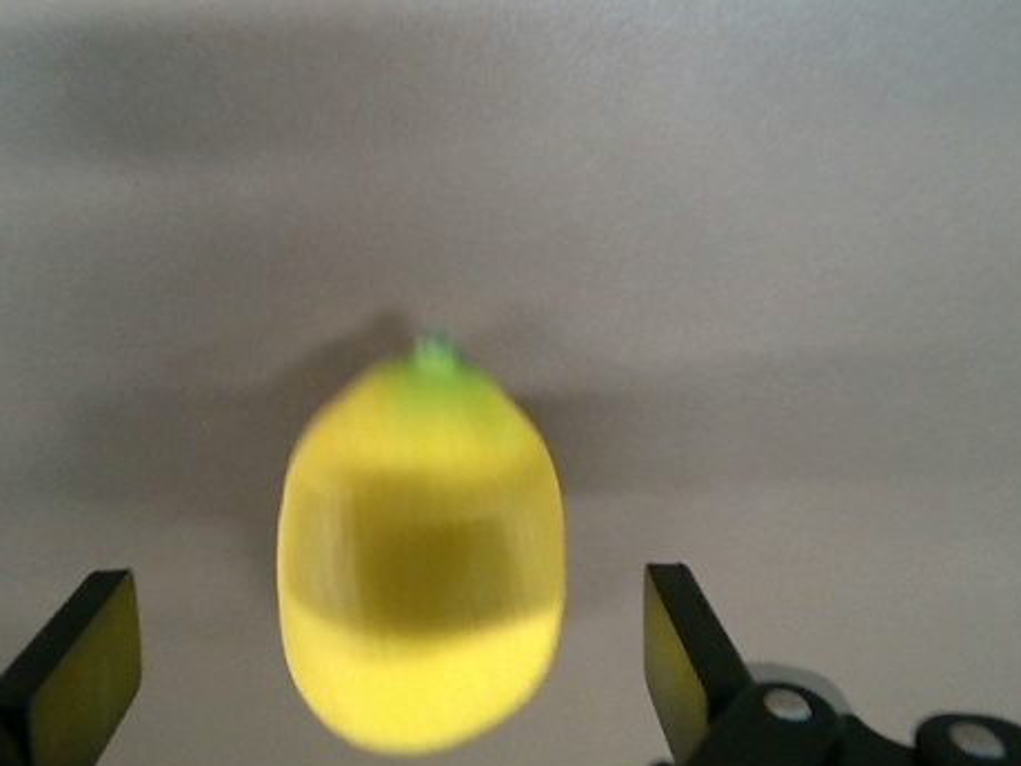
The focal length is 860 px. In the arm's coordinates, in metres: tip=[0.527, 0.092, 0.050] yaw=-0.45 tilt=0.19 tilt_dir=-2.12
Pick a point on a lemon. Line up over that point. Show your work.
Lemon: at (420, 545)
Spot straight below the gripper: (392, 578)
Error right in the picture ≈ 0.006 m
Error up in the picture ≈ 0.013 m
Picture right, in the arm's axes = (cos(yaw), sin(yaw)) = (cos(-0.45), sin(-0.45)) = (0.900, -0.435)
Picture up, in the arm's axes = (-sin(yaw), cos(yaw)) = (0.435, 0.900)
Move = error right × picture right + error up × picture up = 0.006 × (0.900, -0.435) + 0.013 × (0.435, 0.900) = (0.011, 0.009) m
New position = tip + move = (0.527, 0.092) + (0.011, 0.009) = (0.538, 0.101) m
Length of the move = √(0.011² + 0.009²) = 0.014 m
Lined up before the move (within 0.02 m)? 0.014 < 0.02, so yes
